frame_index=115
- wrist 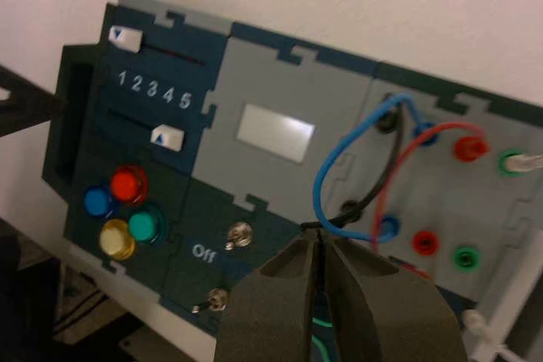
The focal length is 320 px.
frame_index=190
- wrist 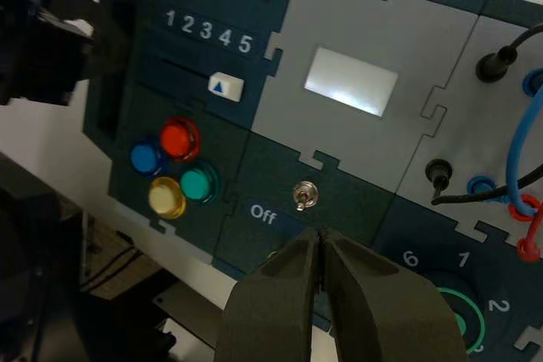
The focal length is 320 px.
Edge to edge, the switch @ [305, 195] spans 0.7 inches.
